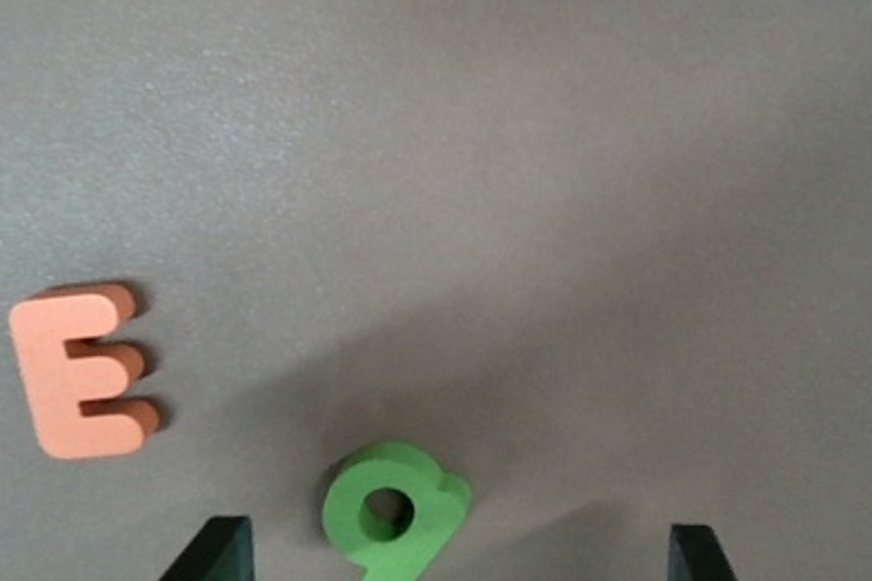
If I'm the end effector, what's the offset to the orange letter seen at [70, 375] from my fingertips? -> 7.1 centimetres left; 4.0 centimetres up; 0.4 centimetres back
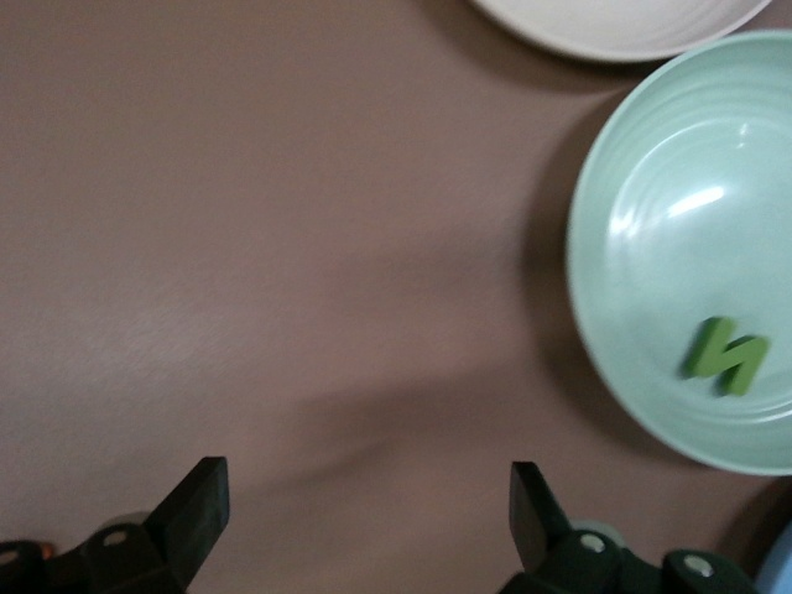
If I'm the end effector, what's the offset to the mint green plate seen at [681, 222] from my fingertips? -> 14.7 centimetres right; 9.5 centimetres up; 7.7 centimetres forward
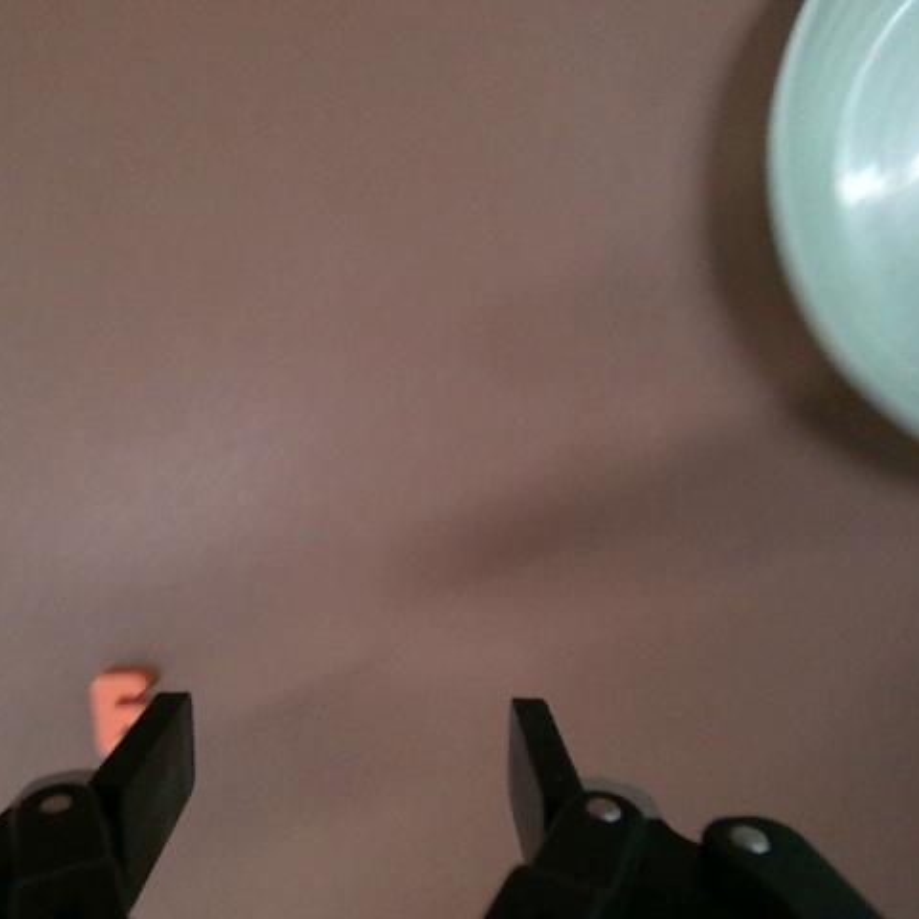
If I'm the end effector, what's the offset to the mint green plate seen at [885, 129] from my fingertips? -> 16.2 centimetres right; 16.1 centimetres up; 7.9 centimetres forward
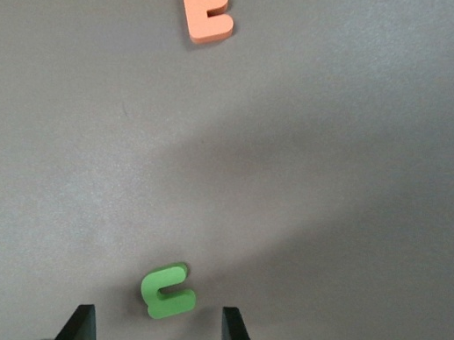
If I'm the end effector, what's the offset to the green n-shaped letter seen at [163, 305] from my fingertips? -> 0.3 centimetres right; 1.2 centimetres up; 0.4 centimetres forward
